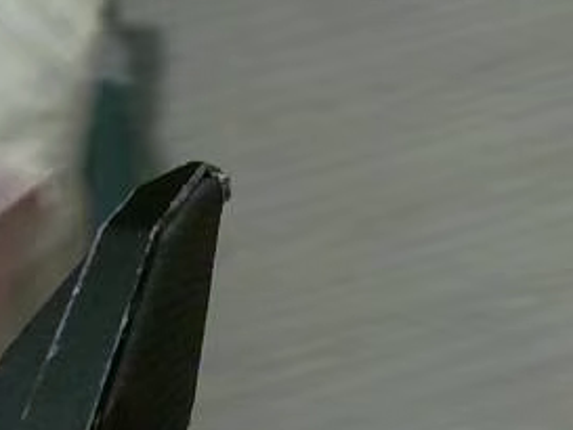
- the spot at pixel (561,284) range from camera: 84.0 cm
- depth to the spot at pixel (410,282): 87.1 cm
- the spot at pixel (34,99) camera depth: 58.9 cm
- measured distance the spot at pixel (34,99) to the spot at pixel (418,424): 46.6 cm
